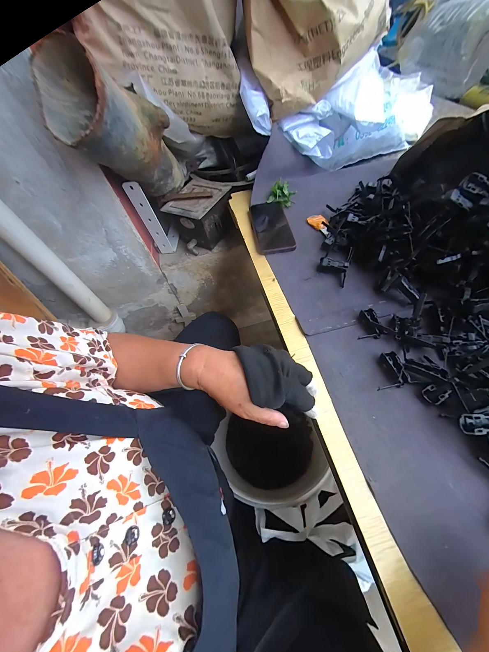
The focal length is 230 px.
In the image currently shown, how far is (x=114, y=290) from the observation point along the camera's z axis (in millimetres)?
657

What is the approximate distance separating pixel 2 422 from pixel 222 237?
1.962 feet

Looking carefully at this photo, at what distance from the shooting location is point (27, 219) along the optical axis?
0.457 meters

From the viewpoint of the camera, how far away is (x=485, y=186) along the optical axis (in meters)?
0.323

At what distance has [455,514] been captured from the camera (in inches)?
9.35

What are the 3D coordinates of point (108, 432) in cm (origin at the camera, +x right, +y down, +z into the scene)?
(-12.2, 9.6, 20.7)

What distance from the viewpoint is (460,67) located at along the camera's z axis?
91.3 cm

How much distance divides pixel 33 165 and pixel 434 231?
66.8 centimetres

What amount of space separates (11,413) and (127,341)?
0.550 ft

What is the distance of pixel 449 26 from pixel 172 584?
1768mm

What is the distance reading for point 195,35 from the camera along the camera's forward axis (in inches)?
16.07

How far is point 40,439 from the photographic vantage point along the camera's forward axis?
176 mm

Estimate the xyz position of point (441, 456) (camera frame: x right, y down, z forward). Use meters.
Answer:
(0.228, 0.151, 0.268)

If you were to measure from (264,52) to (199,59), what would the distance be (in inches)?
5.13

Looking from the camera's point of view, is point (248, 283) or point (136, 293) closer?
point (136, 293)

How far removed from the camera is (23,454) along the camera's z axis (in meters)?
0.158

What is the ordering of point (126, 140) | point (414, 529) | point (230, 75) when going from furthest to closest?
1. point (230, 75)
2. point (126, 140)
3. point (414, 529)

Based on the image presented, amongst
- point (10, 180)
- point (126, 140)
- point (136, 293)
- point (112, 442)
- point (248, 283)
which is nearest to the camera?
point (112, 442)

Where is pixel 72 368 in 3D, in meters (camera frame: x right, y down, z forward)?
(-0.172, 0.042, 0.231)

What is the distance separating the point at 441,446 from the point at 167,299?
70.2cm

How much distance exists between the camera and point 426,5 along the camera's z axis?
1269mm

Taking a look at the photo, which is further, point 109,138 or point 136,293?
point 136,293

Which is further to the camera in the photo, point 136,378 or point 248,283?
point 248,283
